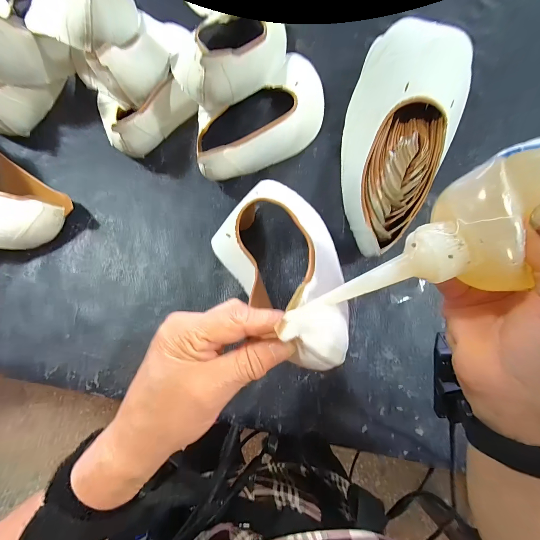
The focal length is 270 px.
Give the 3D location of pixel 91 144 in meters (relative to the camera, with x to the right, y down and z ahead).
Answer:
(-0.249, -0.175, 0.380)

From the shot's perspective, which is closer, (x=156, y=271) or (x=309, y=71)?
(x=156, y=271)

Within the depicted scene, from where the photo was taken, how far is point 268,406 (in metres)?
0.31

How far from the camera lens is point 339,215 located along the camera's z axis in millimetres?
356

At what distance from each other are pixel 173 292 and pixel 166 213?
10.6cm

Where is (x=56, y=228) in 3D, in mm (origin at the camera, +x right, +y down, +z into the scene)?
(-263, -52, 336)

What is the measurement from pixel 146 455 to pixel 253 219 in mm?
275

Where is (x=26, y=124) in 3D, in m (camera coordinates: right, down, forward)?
(-0.332, -0.198, 0.372)

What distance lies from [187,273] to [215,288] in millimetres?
41

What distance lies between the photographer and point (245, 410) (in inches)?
12.02

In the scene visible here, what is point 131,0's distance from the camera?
41.5 centimetres

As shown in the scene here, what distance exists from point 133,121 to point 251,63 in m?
0.16

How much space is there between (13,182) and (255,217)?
1.037ft

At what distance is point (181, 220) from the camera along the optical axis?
360mm

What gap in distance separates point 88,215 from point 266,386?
0.32 m

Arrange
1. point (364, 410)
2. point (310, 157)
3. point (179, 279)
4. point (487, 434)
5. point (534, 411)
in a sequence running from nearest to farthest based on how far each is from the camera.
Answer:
point (534, 411), point (487, 434), point (364, 410), point (179, 279), point (310, 157)

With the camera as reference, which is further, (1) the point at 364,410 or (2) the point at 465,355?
(1) the point at 364,410

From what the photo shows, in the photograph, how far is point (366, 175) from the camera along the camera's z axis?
309mm

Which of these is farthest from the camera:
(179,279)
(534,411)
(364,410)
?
(179,279)

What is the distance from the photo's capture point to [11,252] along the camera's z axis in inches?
13.50

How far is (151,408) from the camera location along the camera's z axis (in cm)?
13.6

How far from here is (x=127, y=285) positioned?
33.8cm

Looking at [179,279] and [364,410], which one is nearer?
[364,410]
